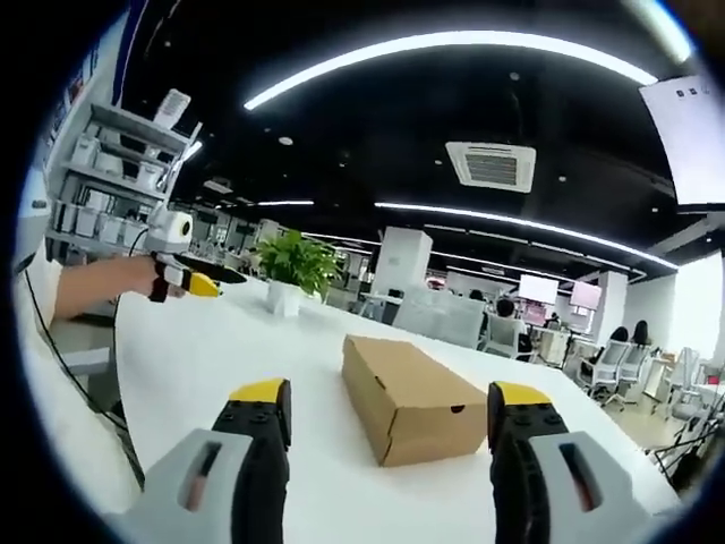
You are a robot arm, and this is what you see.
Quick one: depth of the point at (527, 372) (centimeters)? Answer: ~75.3 cm
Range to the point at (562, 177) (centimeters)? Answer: ~211.0 cm
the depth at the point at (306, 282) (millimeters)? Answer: ~859 mm
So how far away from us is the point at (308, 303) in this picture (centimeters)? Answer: ~134.0 cm
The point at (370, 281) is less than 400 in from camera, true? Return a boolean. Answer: true
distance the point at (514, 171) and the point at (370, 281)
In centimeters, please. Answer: ~372.6 cm
